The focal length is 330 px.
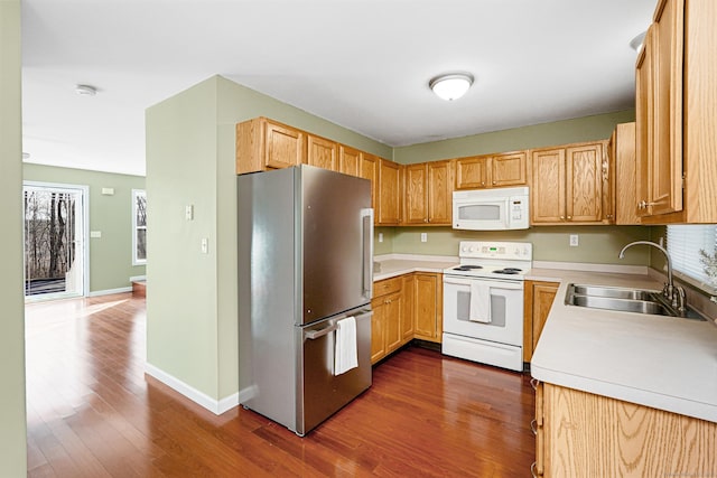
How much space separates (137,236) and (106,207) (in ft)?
2.59

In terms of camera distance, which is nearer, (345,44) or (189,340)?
(345,44)

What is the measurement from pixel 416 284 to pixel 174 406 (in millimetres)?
2473

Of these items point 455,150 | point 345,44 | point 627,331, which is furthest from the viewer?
point 455,150

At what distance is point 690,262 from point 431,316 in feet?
6.86

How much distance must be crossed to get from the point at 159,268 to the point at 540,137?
404 cm

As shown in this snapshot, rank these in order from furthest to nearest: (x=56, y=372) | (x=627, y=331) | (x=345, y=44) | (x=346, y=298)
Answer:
(x=56, y=372) → (x=346, y=298) → (x=345, y=44) → (x=627, y=331)

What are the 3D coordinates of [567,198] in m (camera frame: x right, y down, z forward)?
(2.02, -0.39, 3.16)

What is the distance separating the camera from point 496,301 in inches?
123

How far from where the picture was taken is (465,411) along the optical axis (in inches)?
94.7

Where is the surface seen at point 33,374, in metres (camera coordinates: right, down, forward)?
(-3.00, 1.25, 3.01)

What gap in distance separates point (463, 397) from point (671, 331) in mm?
1535

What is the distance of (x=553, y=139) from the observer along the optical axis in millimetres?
3457

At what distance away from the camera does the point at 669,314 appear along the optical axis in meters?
1.83

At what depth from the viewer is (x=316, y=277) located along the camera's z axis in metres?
2.21

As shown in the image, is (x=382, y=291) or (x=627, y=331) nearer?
(x=627, y=331)

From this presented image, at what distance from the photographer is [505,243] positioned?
12.1 feet

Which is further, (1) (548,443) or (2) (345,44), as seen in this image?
(2) (345,44)

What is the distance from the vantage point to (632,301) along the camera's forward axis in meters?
2.14

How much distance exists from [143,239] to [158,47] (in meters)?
6.03

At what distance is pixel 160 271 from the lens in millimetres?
2934

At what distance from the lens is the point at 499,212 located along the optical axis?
136 inches

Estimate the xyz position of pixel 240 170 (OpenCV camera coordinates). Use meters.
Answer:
(-0.90, -0.52, 2.50)
